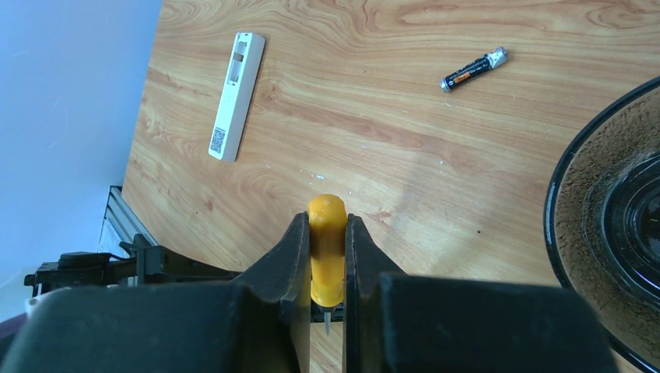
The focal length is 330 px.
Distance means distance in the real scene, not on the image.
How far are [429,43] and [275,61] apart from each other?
0.184 metres

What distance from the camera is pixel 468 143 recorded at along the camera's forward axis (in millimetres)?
221

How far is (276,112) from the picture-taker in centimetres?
36.0

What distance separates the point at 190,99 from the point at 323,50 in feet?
0.897

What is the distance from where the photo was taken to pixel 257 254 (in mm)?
362

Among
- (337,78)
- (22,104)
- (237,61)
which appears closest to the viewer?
(337,78)

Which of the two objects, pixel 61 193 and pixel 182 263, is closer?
pixel 182 263

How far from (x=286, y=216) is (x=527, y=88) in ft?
0.754

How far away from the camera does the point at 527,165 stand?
7.73 inches

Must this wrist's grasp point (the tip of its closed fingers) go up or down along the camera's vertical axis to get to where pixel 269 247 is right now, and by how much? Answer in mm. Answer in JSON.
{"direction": "down", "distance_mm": 48}

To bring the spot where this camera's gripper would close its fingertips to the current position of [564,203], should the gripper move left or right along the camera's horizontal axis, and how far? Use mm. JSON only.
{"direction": "right", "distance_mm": 77}

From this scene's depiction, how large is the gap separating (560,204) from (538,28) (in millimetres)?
154

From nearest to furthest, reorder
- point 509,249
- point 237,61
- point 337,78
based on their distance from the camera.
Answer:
1. point 509,249
2. point 337,78
3. point 237,61

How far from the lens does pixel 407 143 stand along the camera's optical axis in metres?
0.251

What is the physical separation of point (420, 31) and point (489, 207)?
0.462 feet

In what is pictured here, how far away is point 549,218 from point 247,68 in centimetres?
35.2

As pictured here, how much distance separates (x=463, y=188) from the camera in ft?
0.723

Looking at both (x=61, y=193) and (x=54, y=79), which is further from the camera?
(x=61, y=193)

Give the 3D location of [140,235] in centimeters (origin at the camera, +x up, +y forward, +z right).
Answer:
(-9.0, 58.1, -32.6)

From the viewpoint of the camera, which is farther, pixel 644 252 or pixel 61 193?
pixel 61 193

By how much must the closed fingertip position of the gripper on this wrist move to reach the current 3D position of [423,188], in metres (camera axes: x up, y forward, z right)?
(0.015, 0.090, 0.076)

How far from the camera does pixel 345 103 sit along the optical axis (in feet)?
0.971

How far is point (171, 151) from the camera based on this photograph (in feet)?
1.751

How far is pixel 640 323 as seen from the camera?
95 mm

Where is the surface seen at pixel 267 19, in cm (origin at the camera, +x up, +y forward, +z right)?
(19.2, 38.7, -6.9)

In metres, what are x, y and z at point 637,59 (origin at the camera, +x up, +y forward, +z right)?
(0.063, 0.168, 0.157)

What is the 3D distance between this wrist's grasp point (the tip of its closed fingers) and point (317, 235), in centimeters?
2.1
